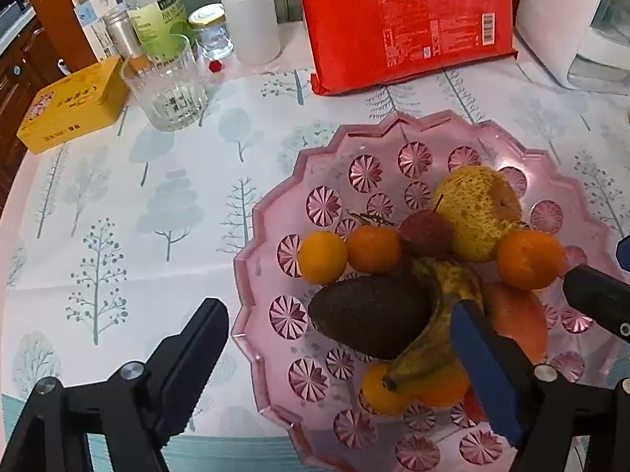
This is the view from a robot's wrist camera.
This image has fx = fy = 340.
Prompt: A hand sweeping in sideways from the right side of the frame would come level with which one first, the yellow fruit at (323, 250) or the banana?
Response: the banana

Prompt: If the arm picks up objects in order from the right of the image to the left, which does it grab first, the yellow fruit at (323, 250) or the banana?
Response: the banana

